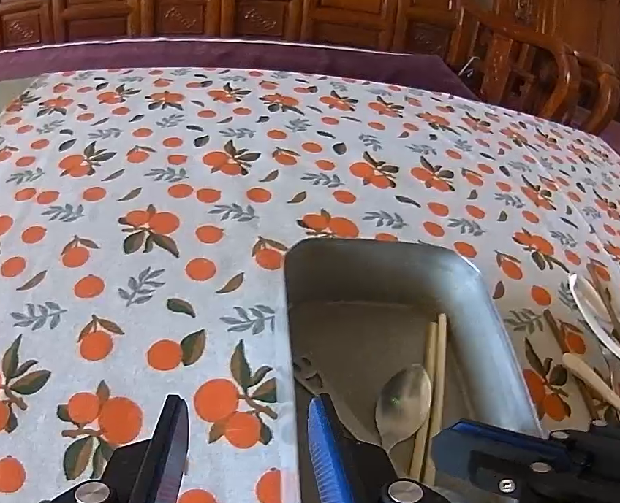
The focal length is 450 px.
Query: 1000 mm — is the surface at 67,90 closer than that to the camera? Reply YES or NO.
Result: YES
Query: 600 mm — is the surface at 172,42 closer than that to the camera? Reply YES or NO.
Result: NO
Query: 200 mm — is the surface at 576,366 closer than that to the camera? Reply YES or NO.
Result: NO
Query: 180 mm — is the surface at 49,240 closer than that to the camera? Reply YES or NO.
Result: NO
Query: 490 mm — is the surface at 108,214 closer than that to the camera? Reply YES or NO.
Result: YES
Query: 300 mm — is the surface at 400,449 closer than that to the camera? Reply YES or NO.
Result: YES
